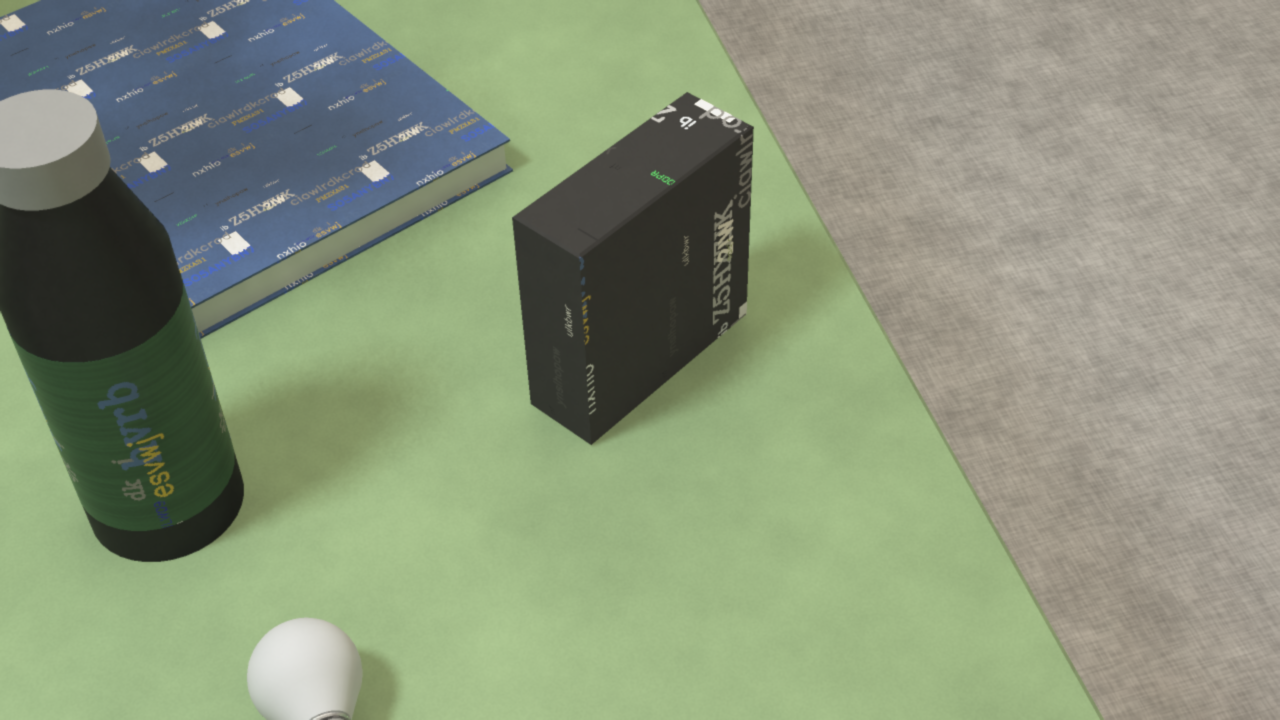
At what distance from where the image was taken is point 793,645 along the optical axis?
0.46 m

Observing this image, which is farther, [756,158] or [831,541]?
[756,158]

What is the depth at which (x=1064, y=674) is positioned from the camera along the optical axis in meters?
0.45

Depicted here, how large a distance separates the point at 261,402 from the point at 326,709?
134 mm

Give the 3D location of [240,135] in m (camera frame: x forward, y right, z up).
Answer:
(0.595, -0.143, 0.081)

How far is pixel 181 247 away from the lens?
0.55 m

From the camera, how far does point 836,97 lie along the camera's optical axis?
5.949 ft

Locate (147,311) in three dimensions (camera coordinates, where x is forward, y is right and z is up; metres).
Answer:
(0.422, -0.125, 0.012)

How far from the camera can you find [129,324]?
1.376 feet

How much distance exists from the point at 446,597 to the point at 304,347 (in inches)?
4.49

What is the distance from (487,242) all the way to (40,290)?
194mm

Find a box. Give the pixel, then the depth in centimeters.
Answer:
(635, 264), 47.7 centimeters

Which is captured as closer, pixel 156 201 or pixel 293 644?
pixel 293 644

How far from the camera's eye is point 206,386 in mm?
460

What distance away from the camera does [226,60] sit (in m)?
0.63

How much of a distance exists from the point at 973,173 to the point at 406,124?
47.57 inches

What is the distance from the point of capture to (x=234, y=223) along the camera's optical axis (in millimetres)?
562

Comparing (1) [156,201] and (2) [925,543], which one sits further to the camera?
(1) [156,201]
